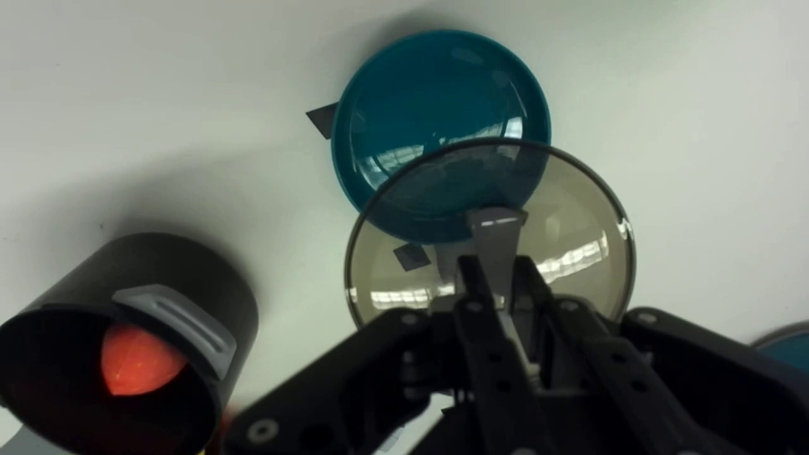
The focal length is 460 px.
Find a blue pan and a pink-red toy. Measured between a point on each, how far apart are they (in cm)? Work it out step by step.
Blue pan: at (436, 88), depth: about 24.5 cm
Pink-red toy: at (139, 361), depth: about 26.8 cm
Offset across the image: about 22.7 cm
Depth offset = 26.8 - 24.5 = 2.3 cm
Distance = sqrt(offset across the image^2 + depth offset^2) = sqrt(22.7^2 + 2.3^2) = 22.8 cm
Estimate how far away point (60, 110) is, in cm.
25.0
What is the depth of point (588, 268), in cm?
18.3
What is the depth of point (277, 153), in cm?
26.6
